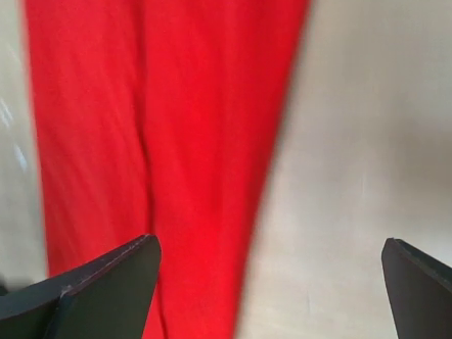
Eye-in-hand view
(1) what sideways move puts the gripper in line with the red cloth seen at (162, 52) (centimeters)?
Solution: 6.9 cm left or so.
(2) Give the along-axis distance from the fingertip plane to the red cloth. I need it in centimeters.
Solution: Something like 14.8 cm.
